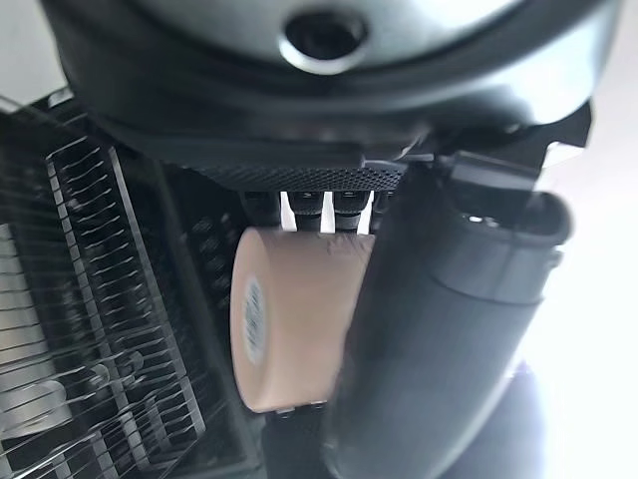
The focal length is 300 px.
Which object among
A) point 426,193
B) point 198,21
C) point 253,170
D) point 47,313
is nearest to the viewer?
point 198,21

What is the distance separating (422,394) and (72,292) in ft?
1.64

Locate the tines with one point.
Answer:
(111, 290)

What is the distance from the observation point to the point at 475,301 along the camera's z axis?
6.3 cm

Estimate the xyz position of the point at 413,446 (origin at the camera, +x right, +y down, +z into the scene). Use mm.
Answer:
(22, 54, 83)

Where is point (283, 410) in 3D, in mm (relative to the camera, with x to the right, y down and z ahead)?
(-19, 61, 116)

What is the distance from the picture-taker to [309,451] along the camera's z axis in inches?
4.45

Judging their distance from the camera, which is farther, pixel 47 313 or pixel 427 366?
pixel 47 313

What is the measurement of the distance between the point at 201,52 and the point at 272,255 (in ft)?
0.26

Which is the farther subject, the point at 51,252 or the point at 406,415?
the point at 51,252

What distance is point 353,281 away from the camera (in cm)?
11.4

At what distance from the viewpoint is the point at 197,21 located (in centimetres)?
4.0

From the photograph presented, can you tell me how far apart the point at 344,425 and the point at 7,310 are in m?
0.53

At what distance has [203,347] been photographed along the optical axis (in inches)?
14.55

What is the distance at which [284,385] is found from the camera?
0.10 metres

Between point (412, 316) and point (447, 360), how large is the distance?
1.3 centimetres

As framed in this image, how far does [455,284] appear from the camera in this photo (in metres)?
0.06

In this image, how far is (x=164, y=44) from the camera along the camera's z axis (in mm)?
42
